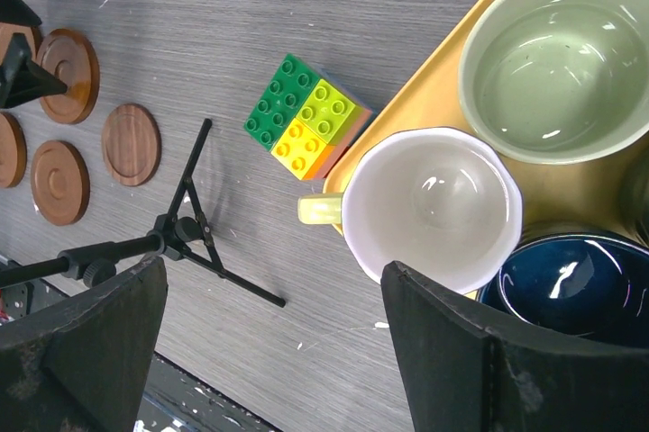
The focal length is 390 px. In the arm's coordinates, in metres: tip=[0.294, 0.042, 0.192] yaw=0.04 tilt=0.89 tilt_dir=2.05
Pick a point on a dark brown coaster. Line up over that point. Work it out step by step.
Dark brown coaster: at (130, 130)
Spot straight below the gripper: (382, 225)
Error right in the image ≈ -0.276 m
Error up in the image ≈ 0.092 m
Image right, in the arm's axes = (cos(yaw), sin(yaw)) = (cos(0.04), sin(0.04)) = (0.999, 0.040)
Image up, in the arm's axes = (-sin(yaw), cos(yaw)) = (-0.040, 0.999)
Move = error right × image right + error up × image up = -0.276 × (0.999, 0.040) + 0.092 × (-0.040, 0.999) = (-0.279, 0.081) m
New position = tip + move = (0.294, 0.042) + (-0.279, 0.081) = (0.015, 0.123) m
Distance to move = √((-0.279)² + 0.081²) = 0.291 m
Lined up already (within 0.02 m)? 0.291 ≥ 0.02, so no
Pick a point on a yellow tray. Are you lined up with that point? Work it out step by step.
Yellow tray: at (568, 191)
Spot straight below the gripper: (382, 225)
Error right in the image ≈ 0.120 m
Error up in the image ≈ 0.028 m
Image right, in the arm's axes = (cos(yaw), sin(yaw)) = (cos(0.04), sin(0.04)) = (0.999, 0.040)
Image up, in the arm's axes = (-sin(yaw), cos(yaw)) = (-0.040, 0.999)
Move = error right × image right + error up × image up = 0.120 × (0.999, 0.040) + 0.028 × (-0.040, 0.999) = (0.119, 0.033) m
New position = tip + move = (0.294, 0.042) + (0.119, 0.033) = (0.413, 0.075) m
Distance to move = √(0.119² + 0.033²) = 0.123 m
Lined up (within 0.02 m)? 0.123 ≥ 0.02, so no
